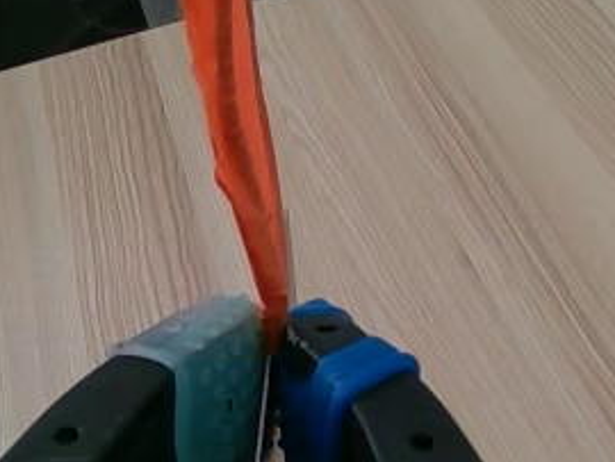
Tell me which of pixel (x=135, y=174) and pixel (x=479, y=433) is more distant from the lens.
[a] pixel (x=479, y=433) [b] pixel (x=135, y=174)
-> b
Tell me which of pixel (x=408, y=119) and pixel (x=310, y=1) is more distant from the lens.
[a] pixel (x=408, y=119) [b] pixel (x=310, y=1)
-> b
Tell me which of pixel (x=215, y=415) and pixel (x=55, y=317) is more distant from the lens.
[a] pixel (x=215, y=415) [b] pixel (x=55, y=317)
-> b
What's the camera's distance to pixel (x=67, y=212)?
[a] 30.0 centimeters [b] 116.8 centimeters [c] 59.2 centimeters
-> c
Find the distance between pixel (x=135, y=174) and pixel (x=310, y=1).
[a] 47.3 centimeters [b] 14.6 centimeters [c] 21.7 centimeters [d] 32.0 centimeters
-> c
